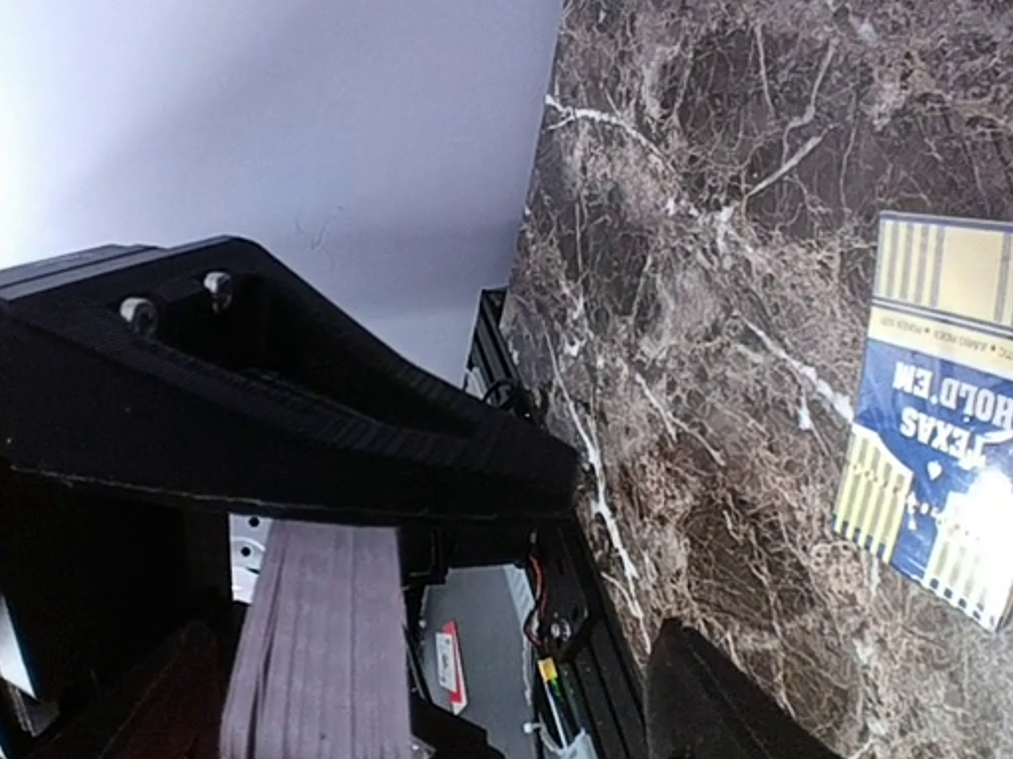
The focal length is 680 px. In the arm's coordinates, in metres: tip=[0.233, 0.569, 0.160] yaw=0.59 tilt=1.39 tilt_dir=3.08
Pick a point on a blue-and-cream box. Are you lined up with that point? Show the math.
Blue-and-cream box: pixel (968, 446)
Where the gripper would land if lowered straight down: (434, 668)
Offset right in the picture ≈ 0.004 m
Offset up in the picture ≈ 0.027 m
Picture right, in the arm's axes = (cos(yaw), sin(yaw)) = (cos(0.59), sin(0.59)) = (0.831, 0.556)
Picture up, in the arm's axes = (-sin(yaw), cos(yaw)) = (-0.556, 0.831)
Move = offset right × picture right + offset up × picture up = 0.004 × (0.831, 0.556) + 0.027 × (-0.556, 0.831) = (-0.012, 0.025) m
New position = tip + move = (0.233, 0.569) + (-0.012, 0.025) = (0.221, 0.594) m
Length of the move = √((-0.012)² + 0.025²) = 0.028 m
Lined up (within 0.02 m)? 0.028 ≥ 0.02, so no
